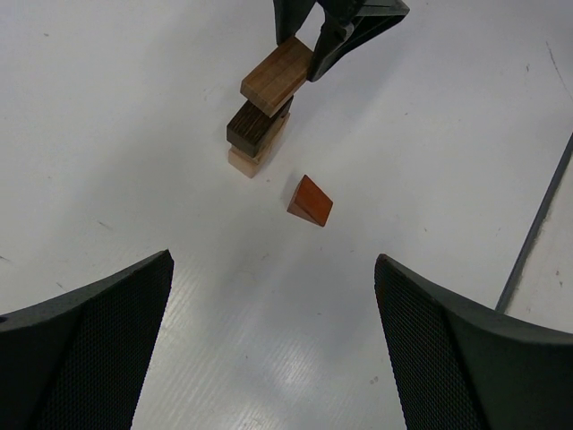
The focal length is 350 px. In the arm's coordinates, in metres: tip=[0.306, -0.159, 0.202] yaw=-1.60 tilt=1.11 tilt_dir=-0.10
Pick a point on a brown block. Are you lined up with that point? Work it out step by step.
Brown block: at (275, 80)
Going straight down, the gripper lands at: (249, 279)
Error right in the picture ≈ 0.007 m
Error up in the picture ≈ 0.135 m
Picture right, in the arm's axes = (cos(yaw), sin(yaw)) = (cos(-1.60), sin(-1.60)) = (-0.029, -1.000)
Picture up, in the arm's axes = (-sin(yaw), cos(yaw)) = (1.000, -0.029)
Move = error right * picture right + error up * picture up = 0.007 * (-0.029, -1.000) + 0.135 * (1.000, -0.029) = (0.135, -0.011) m
Goal = tip + move = (0.306, -0.159) + (0.135, -0.011) = (0.441, -0.170) m
Distance to move = sqrt(0.135^2 + (-0.011)^2) = 0.135 m
Lined up (within 0.02 m)? 0.135 >= 0.02, so no
